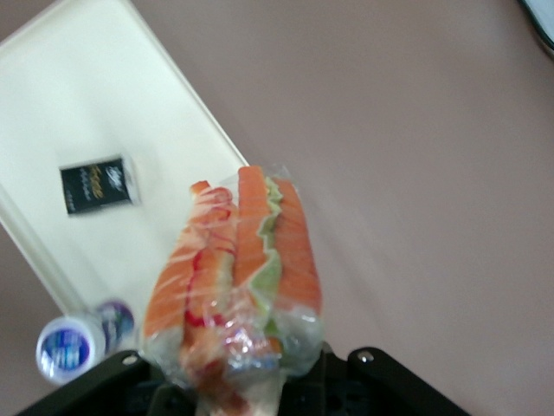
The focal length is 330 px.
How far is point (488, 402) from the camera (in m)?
0.376
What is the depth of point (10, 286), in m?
0.388
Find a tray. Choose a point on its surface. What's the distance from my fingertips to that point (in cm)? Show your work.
Where the fingertips would meet: at (259, 323), depth ≈ 15.5 cm
Tray: at (93, 90), depth ≈ 38.8 cm
Forward = object depth − fingertip depth = 38.8 − 15.5 = 23.3 cm
Right of the fingertips ≈ -21.1 cm
Down from the fingertips ≈ -19.2 cm
Straight-line distance = √(forward² + right² + down²) = √(23.3² + (-21.1)² + (-19.2)²) = 36.8 cm
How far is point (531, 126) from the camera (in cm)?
38.3
